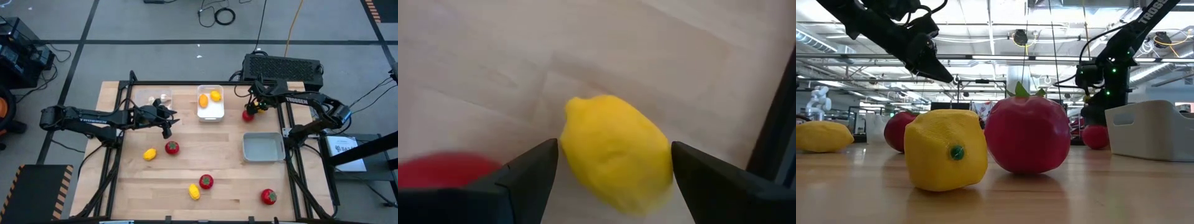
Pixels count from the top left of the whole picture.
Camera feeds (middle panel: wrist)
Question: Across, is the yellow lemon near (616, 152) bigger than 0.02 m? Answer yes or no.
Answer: Yes

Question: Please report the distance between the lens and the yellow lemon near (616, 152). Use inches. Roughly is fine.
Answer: 4 in

